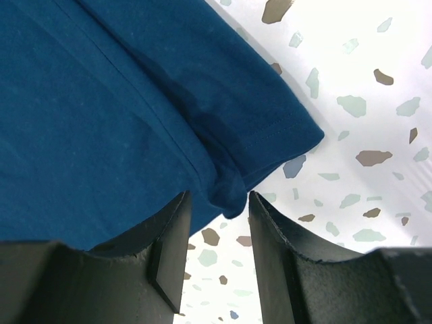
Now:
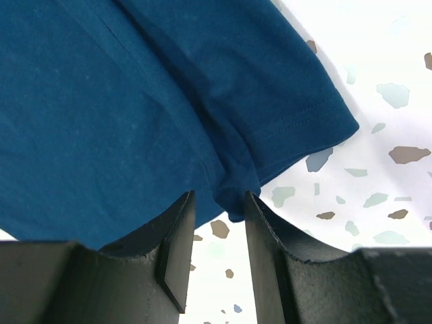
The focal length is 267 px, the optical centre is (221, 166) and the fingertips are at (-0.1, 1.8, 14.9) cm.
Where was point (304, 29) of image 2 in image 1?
[268, 53]
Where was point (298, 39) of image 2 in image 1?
[263, 63]
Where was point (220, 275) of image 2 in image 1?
[214, 282]
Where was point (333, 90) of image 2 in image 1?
[298, 105]
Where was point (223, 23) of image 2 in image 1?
[198, 52]
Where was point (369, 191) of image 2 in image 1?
[343, 193]
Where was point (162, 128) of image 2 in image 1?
[151, 146]
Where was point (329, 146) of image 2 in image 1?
[300, 153]
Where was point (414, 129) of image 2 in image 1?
[375, 134]
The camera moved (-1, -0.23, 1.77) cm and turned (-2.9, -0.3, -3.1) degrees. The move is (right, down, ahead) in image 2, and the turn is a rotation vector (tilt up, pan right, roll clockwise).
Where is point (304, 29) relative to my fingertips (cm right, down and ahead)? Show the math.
Same point in image 1: (268, 53)
Lens distortion: small
With the camera's turn undone = (268, 53) rotated by (2.9, 0.3, 3.1) degrees = (277, 39)
Shift in x = 277 - 304 = -27 px
Pixels from centre = 277 - 221 = 56 px
Depth = (focal length * move right - pixels from centre * move ahead) / shift = (267 * (-1) - 56 * 1.77) / (-27) = (-267 - 99.12) / (-27) = -366.12 / (-27) = 13.6 cm
Right of the camera = (x - centre x) * depth / focal length = (304 - 221) * 13.6 / 267 = 4.2 cm
Down from the camera = (y - centre y) * depth / focal length = (29 - 166) * 13.6 / 267 = -7.0 cm
Offset = (right, down, depth) - fingertips = (4.2, -7.0, 13.6) - (-0.1, 1.8, 14.9) = (4.3, -8.8, -1.3) cm
Between the fingers? no
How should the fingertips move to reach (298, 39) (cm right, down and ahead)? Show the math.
Same point in image 1: (263, 63)
Lens distortion: small
With the camera's turn undone = (263, 63) rotated by (2.9, 0.3, 3.1) degrees = (271, 50)
Shift in x = 271 - 298 = -27 px
Pixels from centre = 271 - 221 = 50 px
Depth = (focal length * move right - pixels from centre * move ahead) / shift = (267 * (-1) - 50 * 1.77) / (-27) = (-267 - 88.5) / (-27) = -355.5 / (-27) = 13.2 cm
Right of the camera = (x - centre x) * depth / focal length = (298 - 221) * 13.2 / 267 = 3.8 cm
Down from the camera = (y - centre y) * depth / focal length = (39 - 166) * 13.2 / 267 = -6.3 cm
Offset = (right, down, depth) - fingertips = (3.8, -6.3, 13.2) - (-0.1, 1.8, 14.9) = (3.9, -8.1, -1.7) cm
Between the fingers? no
